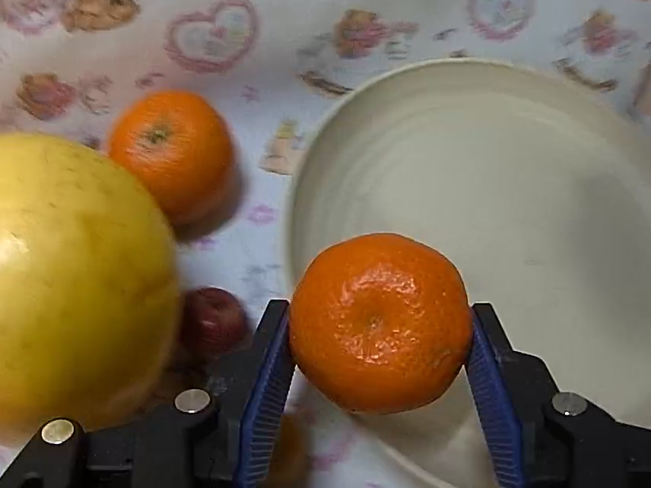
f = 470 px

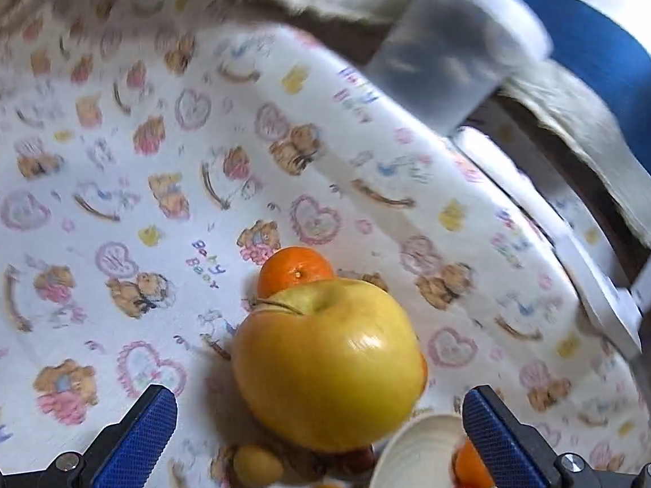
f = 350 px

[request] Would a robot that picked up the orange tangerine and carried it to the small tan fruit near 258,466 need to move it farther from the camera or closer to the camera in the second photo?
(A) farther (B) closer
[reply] (B) closer
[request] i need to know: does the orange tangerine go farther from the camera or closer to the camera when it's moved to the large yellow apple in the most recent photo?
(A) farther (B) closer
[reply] (B) closer
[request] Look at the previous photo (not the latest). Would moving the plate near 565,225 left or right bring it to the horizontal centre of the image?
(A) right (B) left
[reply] (B) left
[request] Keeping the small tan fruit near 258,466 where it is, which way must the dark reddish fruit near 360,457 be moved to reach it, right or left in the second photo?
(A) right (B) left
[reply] (B) left
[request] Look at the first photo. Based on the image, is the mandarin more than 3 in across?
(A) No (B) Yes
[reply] (A) No
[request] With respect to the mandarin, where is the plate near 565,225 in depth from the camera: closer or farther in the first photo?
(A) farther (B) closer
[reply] (A) farther
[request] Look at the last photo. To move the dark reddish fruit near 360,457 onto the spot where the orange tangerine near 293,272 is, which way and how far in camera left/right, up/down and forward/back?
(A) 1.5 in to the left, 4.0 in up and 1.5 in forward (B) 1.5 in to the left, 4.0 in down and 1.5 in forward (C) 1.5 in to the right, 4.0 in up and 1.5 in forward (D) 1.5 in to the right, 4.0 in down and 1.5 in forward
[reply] (A) 1.5 in to the left, 4.0 in up and 1.5 in forward
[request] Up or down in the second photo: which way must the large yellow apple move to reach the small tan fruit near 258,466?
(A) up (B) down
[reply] (B) down
